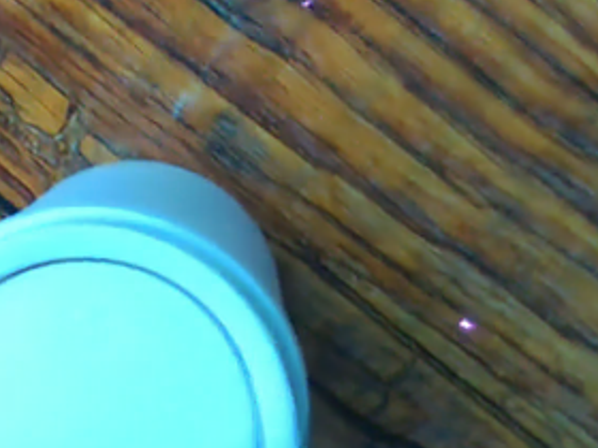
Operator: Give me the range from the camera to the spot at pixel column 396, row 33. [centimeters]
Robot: 42.2 centimeters from the camera.
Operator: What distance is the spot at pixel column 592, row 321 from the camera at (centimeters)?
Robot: Looks like 45.5 centimeters.
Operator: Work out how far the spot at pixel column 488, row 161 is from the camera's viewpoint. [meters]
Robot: Around 0.436 meters.
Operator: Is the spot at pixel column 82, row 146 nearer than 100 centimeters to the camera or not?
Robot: Yep.
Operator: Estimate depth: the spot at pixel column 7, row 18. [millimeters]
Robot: The depth is 411 millimeters.
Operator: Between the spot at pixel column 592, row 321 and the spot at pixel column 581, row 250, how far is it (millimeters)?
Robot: 33 millimeters
